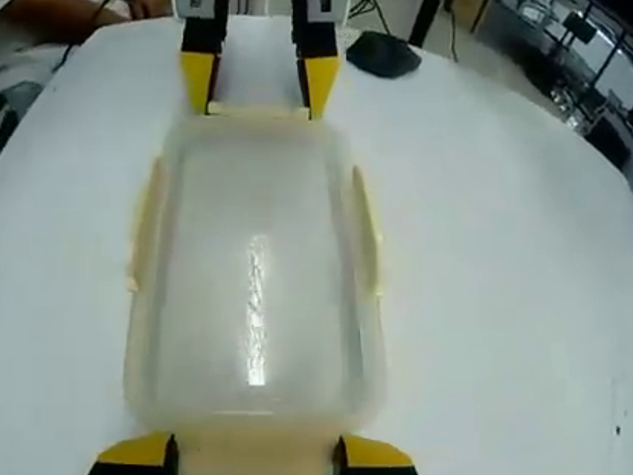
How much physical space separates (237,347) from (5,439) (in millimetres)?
142

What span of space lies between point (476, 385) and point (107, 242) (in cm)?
23.2

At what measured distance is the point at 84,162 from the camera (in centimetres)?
17.6

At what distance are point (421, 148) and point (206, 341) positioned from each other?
8.74 inches

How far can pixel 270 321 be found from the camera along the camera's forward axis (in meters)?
0.150

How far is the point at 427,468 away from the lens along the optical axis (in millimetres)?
133

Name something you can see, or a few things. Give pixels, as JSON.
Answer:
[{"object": "yellow side latches", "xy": [142, 225]}, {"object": "end latch", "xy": [257, 449]}]

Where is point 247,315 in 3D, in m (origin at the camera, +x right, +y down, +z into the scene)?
(-0.033, 0.037, 0.149)

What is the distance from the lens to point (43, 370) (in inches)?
4.22

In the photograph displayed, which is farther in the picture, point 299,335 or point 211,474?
point 299,335

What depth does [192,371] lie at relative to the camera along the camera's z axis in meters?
0.127

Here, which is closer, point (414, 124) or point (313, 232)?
point (313, 232)

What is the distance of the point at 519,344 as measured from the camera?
0.186 metres

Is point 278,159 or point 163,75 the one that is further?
point 163,75

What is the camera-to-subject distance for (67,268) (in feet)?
0.453

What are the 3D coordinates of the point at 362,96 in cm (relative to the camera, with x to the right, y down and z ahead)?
(4.7, -12.9, 27.6)

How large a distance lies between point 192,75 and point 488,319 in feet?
0.785

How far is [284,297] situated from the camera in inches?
6.22
